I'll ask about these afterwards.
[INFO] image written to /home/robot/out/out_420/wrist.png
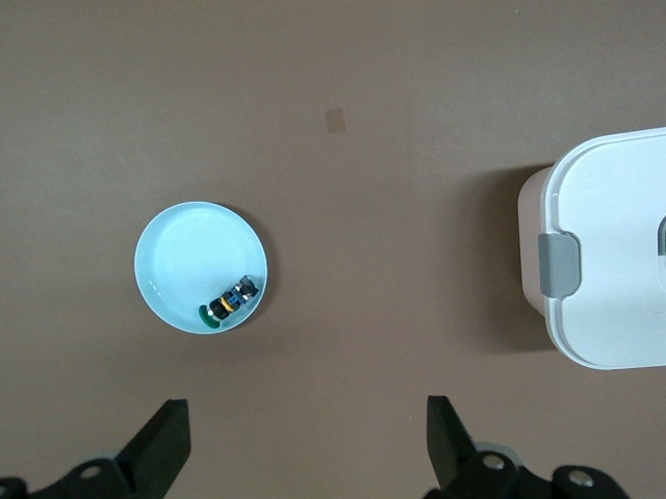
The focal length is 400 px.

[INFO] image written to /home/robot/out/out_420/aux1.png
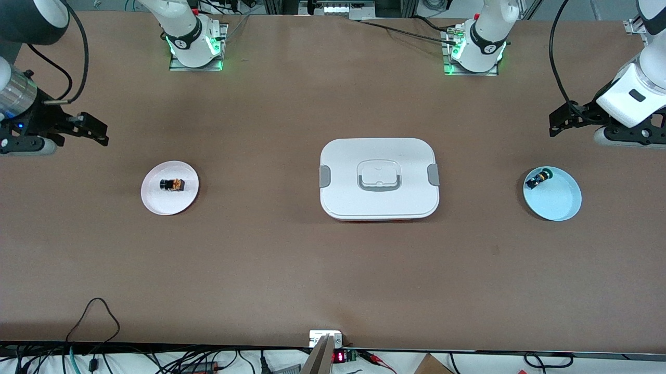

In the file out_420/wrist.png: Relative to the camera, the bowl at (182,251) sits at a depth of 56.4 cm.
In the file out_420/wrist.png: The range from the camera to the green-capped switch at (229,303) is 53.3 cm.
